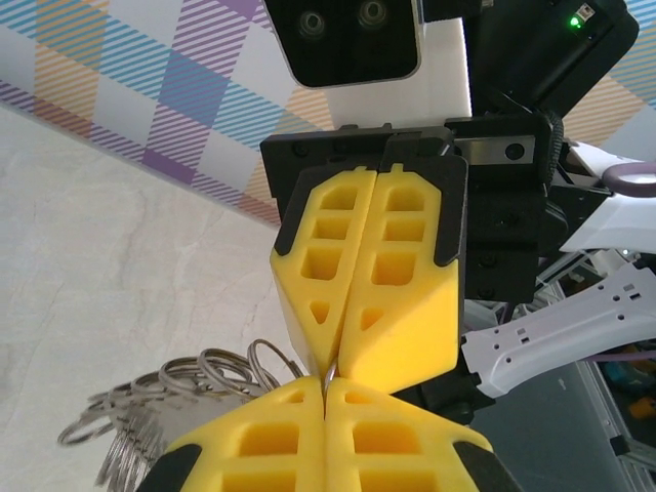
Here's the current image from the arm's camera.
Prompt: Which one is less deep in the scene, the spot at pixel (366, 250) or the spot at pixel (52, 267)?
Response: the spot at pixel (366, 250)

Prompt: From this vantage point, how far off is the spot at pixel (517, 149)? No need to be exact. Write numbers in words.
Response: one hundred thirty-seven millimetres

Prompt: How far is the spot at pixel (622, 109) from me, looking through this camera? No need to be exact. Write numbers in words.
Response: five hundred sixty-four millimetres

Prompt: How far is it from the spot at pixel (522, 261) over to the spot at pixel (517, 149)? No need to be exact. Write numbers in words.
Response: forty millimetres

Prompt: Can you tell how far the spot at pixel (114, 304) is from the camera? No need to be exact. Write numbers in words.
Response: four hundred fifty-three millimetres

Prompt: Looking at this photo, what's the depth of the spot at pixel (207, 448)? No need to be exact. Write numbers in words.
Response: sixty-two millimetres

